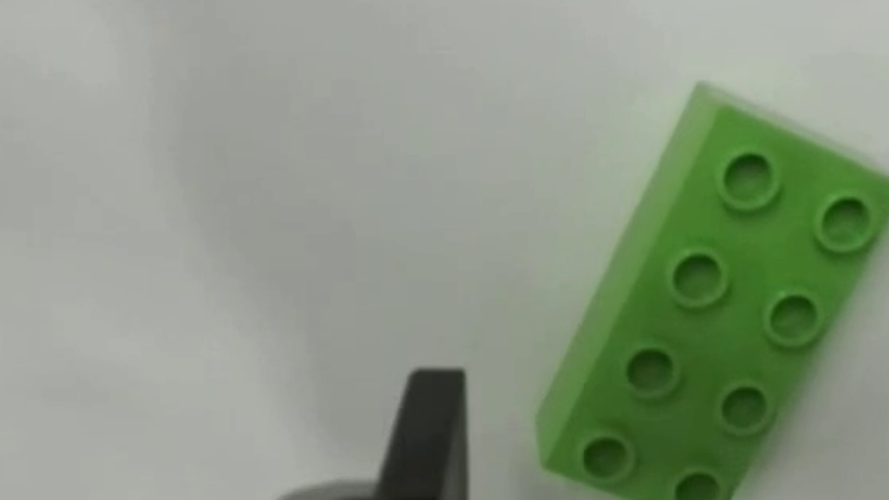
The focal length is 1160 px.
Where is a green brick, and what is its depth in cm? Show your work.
Location: (717, 315)
Edge pixels: (620, 499), (803, 134)
Apparent size = √((803 − 620)² + (499 − 134)²) = 408 px
Actual size ≈ 6.5 cm
Distance from the camera = focal length × actual size ÷ apparent size = 1160 × 6.5 ÷ 408 = 18.5 cm
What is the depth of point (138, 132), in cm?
18.2
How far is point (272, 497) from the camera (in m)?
0.21
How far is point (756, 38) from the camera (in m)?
0.18
